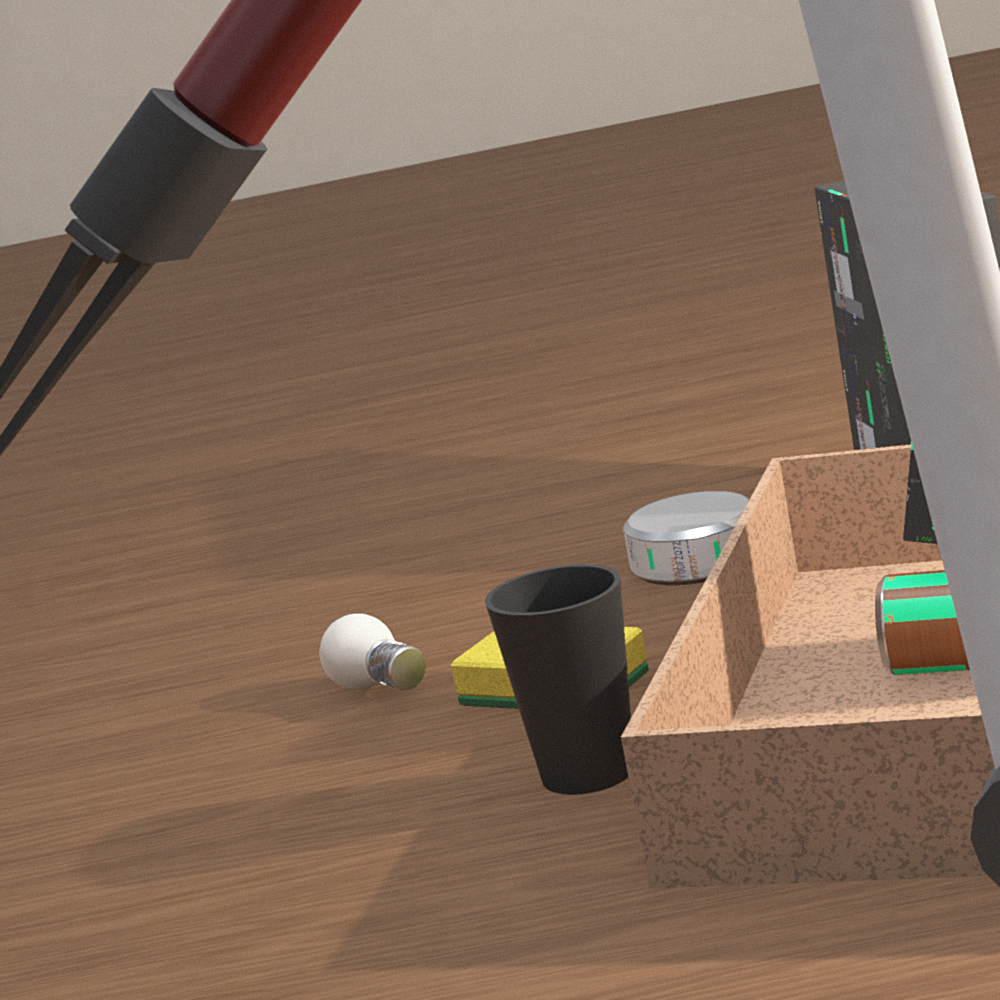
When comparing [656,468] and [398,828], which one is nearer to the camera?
[398,828]

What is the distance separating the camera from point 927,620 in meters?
1.148

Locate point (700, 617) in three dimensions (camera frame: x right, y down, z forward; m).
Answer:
(0.100, 0.059, 1.122)

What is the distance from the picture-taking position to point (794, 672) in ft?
3.980

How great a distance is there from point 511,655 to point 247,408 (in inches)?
40.37

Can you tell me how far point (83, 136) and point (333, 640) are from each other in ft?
7.571

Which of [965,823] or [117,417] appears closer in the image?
[965,823]

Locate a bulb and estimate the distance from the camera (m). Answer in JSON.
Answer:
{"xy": [368, 655], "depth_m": 1.288}

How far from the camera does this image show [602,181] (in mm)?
2975

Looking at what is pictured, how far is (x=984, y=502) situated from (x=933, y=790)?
0.273 metres

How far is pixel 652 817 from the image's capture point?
0.998 metres

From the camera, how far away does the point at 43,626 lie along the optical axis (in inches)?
61.44

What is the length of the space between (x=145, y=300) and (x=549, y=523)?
4.311 feet

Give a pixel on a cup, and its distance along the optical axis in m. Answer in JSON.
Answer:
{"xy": [567, 671], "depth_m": 1.095}

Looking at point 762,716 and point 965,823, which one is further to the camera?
point 762,716

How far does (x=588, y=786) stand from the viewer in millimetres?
1119

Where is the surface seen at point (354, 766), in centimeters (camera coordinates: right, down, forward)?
(-7.9, 14.4, 121.2)

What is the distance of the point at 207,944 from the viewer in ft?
3.415

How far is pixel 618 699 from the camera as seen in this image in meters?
1.113
